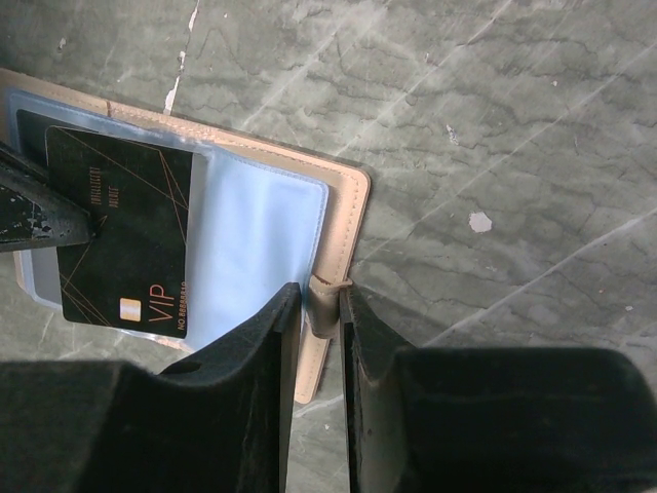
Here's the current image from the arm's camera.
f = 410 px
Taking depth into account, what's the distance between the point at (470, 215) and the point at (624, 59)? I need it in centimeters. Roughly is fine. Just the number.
6

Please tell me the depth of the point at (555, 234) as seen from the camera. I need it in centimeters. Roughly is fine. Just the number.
13

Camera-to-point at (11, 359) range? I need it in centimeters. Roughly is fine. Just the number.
23

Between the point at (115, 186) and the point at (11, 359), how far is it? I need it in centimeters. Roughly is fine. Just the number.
16

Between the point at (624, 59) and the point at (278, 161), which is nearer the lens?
point at (624, 59)

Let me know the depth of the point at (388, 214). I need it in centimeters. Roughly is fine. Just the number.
14

